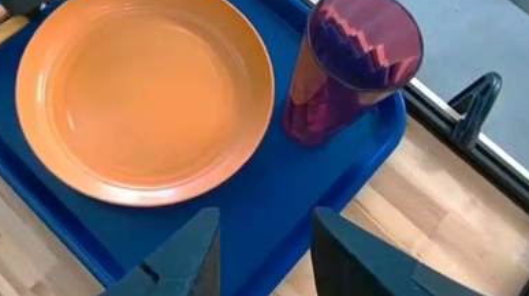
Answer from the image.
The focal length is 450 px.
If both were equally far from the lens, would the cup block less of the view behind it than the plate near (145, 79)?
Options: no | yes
yes
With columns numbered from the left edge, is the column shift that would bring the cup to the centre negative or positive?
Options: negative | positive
negative
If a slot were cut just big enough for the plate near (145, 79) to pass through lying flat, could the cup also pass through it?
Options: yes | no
yes
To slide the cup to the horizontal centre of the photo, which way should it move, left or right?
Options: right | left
left
